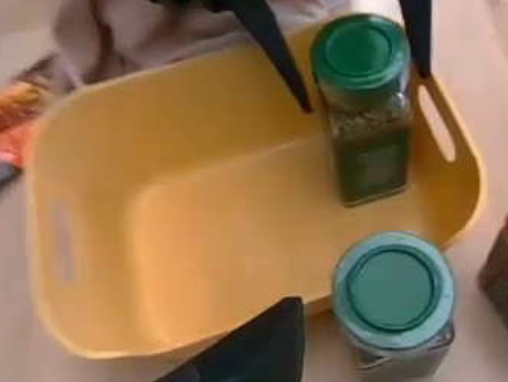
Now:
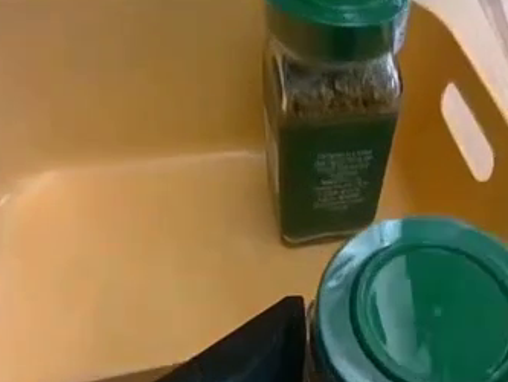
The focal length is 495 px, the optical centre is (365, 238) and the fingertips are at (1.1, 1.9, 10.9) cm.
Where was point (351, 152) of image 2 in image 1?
[382, 148]
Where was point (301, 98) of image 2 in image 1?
[345, 127]
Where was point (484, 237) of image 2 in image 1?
[419, 243]
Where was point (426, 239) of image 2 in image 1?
[387, 246]
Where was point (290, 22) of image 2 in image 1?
[332, 88]
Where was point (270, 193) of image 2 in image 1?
[330, 177]
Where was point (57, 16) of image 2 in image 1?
[150, 89]
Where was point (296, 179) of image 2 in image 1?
[347, 170]
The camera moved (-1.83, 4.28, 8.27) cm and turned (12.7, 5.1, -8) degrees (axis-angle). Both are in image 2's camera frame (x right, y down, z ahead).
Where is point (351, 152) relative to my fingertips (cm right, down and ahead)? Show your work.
Same point in image 1: (382, 148)
Lens distortion: small
Without the rotation = (382, 148) rotated by (-12.7, -5.1, 8) degrees = (343, 259)
Parallax in y = 259 − 152 = 107 px
Pixels from centre = 259 − 238 = 21 px
Depth = (focal length × move down − pixels from centre × move ahead) ÷ parallax = (495 × 4.28 − 21 × 8.27) ÷ 107 = (2118.6 − 173.67) ÷ 107 = 1944.93 ÷ 107 = 18.2 cm
Right of the camera = (x − centre x) × depth ÷ focal length = (351 − 365) × 18.2 ÷ 495 = -0.5 cm
Down from the camera = (y − centre y) × depth ÷ focal length = (152 − 238) × 18.2 ÷ 495 = -3.2 cm
From the fingertips = (right, down, depth) − fingertips = (-0.5, -3.2, 18.2) − (1.1, 1.9, 10.9) = (-1.6, -5.1, 7.3) cm
Would closing now pinch that exact spot? no
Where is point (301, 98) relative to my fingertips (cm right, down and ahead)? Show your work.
Same point in image 1: (345, 127)
Lens distortion: small
Without the rotation = (345, 127) rotated by (-12.7, -5.1, 8) degrees = (309, 233)
Parallax in y = 233 − 98 = 135 px
Pixels from centre = 233 − 238 = -5 px
Depth = (focal length × move down − pixels from centre × move ahead) ÷ parallax = (495 × 4.28 − (-5) × 8.27) ÷ 135 = (2118.6 − (-41.35)) ÷ 135 = 2159.95 ÷ 135 = 16.0 cm
Right of the camera = (x − centre x) × depth ÷ focal length = (301 − 365) × 16.0 ÷ 495 = -2.1 cm
Down from the camera = (y − centre y) × depth ÷ focal length = (98 − 238) × 16.0 ÷ 495 = -4.5 cm
From the fingertips = (right, down, depth) − fingertips = (-2.1, -4.5, 16.0) − (1.1, 1.9, 10.9) = (-3.2, -6.4, 5.1) cm
Would closing now pinch that exact spot? no
